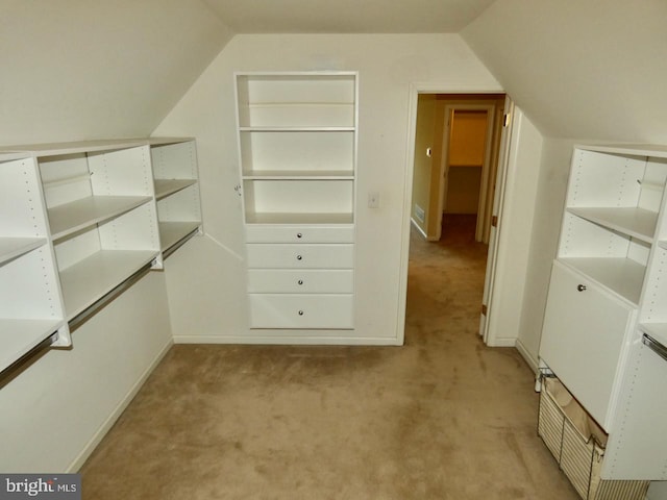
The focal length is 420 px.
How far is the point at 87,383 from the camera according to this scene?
2.27 m

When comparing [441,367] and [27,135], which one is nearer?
[27,135]

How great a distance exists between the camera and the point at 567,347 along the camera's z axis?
2.06 metres

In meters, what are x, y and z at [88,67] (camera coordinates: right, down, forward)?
(-1.00, -0.74, 1.69)

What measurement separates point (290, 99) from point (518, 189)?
1.79 m

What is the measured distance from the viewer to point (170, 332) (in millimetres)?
3398

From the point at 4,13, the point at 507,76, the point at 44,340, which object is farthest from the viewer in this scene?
the point at 507,76

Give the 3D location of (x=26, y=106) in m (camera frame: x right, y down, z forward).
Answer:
(-1.16, -0.54, 1.57)

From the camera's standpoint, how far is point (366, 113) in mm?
2910

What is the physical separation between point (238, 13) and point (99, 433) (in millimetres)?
2485

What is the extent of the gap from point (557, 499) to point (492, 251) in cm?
176

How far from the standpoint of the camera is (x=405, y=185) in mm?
3043

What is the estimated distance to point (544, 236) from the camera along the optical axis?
9.61 ft

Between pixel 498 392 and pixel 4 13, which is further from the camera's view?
pixel 498 392

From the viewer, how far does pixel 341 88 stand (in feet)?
9.78

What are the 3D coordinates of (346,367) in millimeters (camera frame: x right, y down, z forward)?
(98, 878, 3117)

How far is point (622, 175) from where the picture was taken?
2076 millimetres

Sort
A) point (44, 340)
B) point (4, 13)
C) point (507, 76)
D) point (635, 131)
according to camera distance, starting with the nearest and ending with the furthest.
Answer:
point (4, 13) < point (44, 340) < point (635, 131) < point (507, 76)

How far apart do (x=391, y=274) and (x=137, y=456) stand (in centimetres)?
204

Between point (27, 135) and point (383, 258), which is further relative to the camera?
point (383, 258)

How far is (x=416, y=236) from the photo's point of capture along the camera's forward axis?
22.0ft

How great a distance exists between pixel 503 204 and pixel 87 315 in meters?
2.75

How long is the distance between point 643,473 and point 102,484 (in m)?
2.50
